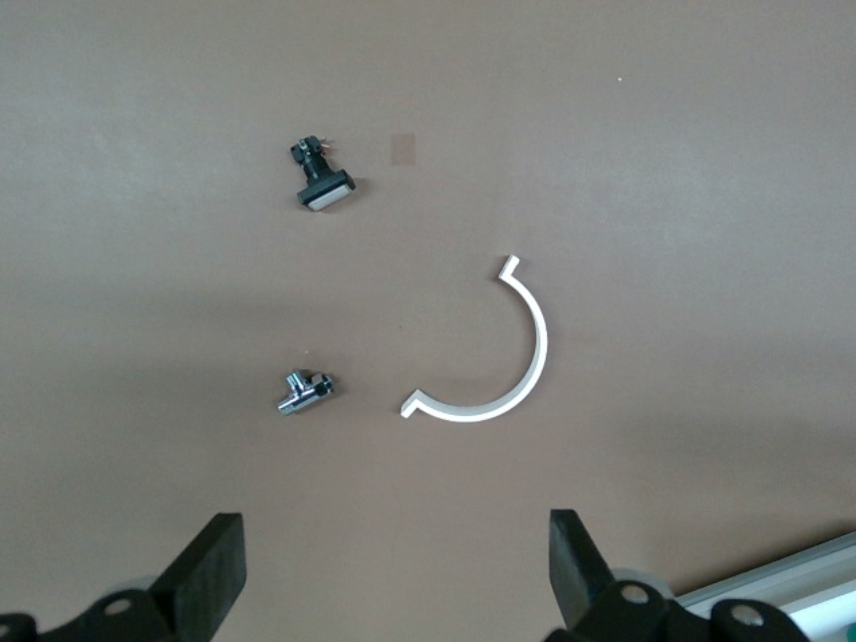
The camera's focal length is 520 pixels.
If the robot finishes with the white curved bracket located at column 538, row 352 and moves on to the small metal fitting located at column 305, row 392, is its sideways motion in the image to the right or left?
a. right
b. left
b
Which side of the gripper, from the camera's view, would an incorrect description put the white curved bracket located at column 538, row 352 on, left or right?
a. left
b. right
a
